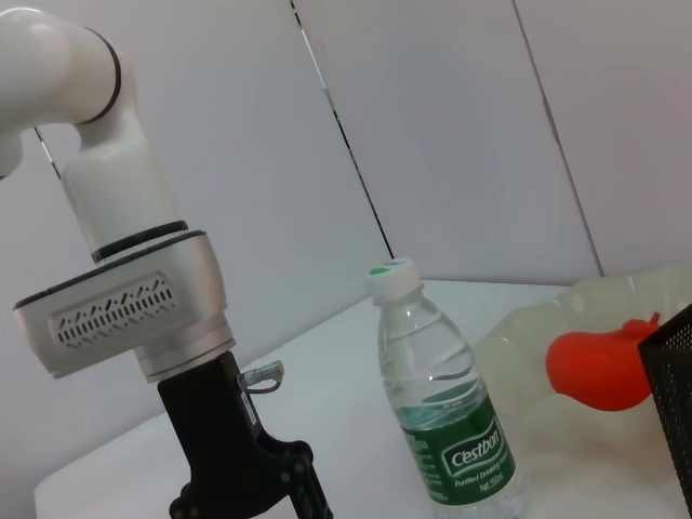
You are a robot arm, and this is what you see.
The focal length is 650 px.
Give me the range from the camera to the surface at 156,229. Report lengths in mm.
=> 357 mm.
Give me the range from the camera to the surface at 110,151. Report lengths in mm.
=> 358 mm.
Give me the range from the camera to the surface at 125,357. Report lengths in mm.
=> 888 mm.
Give me the range from the camera to the surface at 106,186. Report lengths in mm.
=> 355 mm.
Give me the range from the camera to the surface at 310,336. Report lengths in mm.
=> 959 mm.
